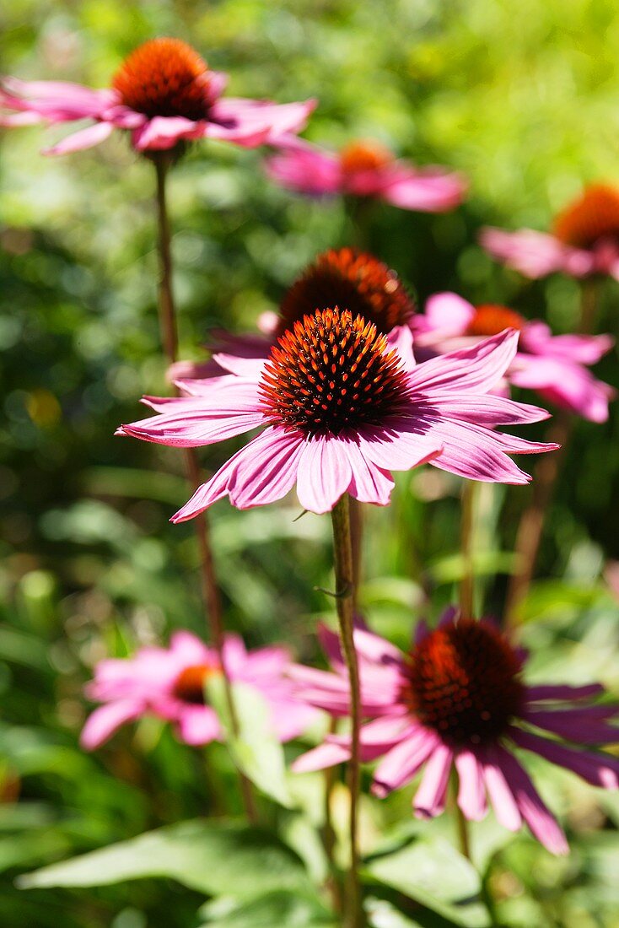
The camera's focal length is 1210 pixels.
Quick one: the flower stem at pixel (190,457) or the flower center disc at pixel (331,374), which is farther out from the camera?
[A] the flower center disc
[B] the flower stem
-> [B] the flower stem
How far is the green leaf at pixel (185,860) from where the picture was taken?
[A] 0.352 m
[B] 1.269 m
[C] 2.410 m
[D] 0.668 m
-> [A] 0.352 m
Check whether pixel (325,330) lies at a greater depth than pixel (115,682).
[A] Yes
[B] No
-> [B] No
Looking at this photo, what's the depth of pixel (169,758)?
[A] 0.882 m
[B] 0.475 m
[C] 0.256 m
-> [B] 0.475 m
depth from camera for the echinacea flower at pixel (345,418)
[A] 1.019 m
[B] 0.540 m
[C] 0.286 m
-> [C] 0.286 m
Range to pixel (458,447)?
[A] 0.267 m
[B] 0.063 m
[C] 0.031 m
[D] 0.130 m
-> [A] 0.267 m
